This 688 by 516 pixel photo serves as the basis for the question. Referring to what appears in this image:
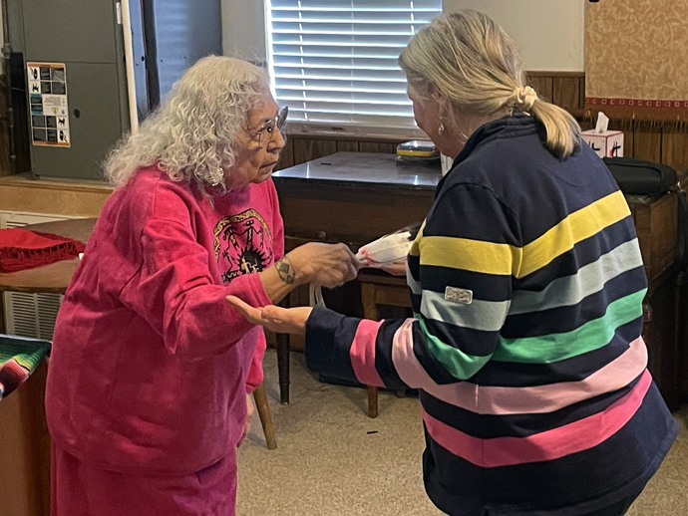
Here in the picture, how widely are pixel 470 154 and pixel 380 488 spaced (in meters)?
1.75

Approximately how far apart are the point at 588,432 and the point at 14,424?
1.33m

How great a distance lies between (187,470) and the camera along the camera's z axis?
1.82 m

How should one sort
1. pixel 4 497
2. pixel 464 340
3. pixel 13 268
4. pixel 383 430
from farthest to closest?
pixel 383 430, pixel 13 268, pixel 4 497, pixel 464 340

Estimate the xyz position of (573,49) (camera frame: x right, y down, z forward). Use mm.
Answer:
(840, -764, 3400)

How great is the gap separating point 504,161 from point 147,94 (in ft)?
8.39

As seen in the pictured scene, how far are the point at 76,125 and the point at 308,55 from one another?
1.03m

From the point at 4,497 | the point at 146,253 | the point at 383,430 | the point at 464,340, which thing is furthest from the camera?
the point at 383,430

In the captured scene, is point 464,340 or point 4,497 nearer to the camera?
point 464,340

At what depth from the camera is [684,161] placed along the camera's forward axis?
3.29 meters

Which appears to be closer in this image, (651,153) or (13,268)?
(13,268)

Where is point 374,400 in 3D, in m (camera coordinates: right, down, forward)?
(0.11, 0.52, 3.40)

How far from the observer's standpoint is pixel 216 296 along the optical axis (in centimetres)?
154

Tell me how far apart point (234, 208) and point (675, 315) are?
2042mm

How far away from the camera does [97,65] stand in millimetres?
3627

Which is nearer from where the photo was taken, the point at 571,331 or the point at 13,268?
the point at 571,331

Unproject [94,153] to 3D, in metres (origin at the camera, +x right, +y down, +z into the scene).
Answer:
(-1.01, -0.42, 3.75)

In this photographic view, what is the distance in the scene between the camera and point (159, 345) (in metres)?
1.74

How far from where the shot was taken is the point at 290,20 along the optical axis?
4008 mm

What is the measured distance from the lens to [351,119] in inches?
158

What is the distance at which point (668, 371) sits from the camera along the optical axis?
10.8ft

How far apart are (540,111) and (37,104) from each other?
2.84 meters

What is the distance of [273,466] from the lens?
10.2 ft
